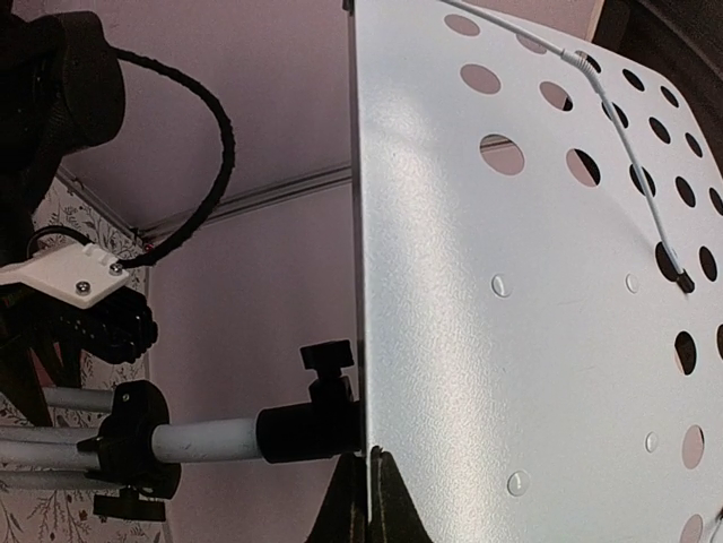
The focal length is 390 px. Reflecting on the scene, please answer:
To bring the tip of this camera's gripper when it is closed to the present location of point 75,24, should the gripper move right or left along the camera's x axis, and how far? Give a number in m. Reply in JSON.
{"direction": "left", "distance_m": 0.129}

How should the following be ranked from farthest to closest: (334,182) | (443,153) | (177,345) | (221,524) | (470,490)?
(334,182) > (177,345) > (221,524) > (443,153) > (470,490)

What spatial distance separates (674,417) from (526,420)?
0.258 ft

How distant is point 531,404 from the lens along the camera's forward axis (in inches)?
4.22

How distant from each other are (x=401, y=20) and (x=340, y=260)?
1.796ft

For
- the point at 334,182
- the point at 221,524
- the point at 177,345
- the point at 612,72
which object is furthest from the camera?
the point at 334,182

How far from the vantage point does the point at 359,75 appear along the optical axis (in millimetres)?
141

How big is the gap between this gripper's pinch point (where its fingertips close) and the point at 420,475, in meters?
0.015

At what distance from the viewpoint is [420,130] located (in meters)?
0.135

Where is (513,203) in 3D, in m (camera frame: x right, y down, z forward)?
(0.055, -0.024, 0.132)

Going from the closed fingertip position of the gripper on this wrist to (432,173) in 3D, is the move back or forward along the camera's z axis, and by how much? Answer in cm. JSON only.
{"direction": "forward", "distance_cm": 3.6}

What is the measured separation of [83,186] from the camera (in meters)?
0.584

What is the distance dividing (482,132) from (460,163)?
0.069 ft

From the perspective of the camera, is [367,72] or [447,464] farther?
[367,72]

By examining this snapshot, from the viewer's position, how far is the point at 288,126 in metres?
0.626

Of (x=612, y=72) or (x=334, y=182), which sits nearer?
(x=612, y=72)

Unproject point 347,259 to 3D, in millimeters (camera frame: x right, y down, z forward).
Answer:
(-28, -17, 693)

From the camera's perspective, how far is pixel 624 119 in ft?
0.556

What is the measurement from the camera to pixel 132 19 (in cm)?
37.2

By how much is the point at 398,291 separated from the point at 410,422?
38mm

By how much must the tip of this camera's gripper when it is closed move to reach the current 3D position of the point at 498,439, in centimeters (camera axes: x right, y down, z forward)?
(3.9, -0.2, 0.9)

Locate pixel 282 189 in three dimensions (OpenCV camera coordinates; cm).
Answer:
(-16.1, -16.0, 75.3)

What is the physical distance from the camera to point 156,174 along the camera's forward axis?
63.6 centimetres

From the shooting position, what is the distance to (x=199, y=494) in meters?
0.542

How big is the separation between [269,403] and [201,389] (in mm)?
133

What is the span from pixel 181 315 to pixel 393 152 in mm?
675

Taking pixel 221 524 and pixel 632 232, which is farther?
pixel 221 524
